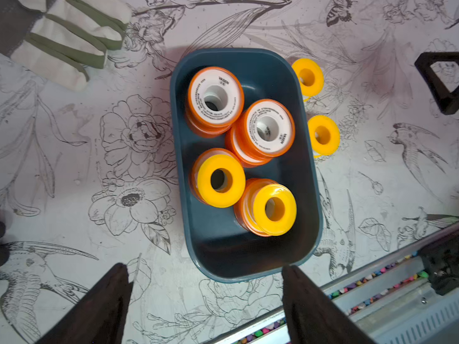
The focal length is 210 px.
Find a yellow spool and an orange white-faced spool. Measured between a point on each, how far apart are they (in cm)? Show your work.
Yellow spool: at (324, 133), depth ≈ 32.6 cm
Orange white-faced spool: at (216, 94), depth ≈ 28.1 cm
Gap across the image ≈ 17.6 cm
Depth gap = 32.6 - 28.1 = 4.5 cm
Distance = √(gap across the image² + depth gap²) = √(17.6² + 4.5²) = 18.2 cm
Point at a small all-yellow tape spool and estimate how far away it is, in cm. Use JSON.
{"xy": [274, 204], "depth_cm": 26.9}
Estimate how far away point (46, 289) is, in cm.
24.2
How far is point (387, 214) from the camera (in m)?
0.350
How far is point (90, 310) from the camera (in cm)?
6.8
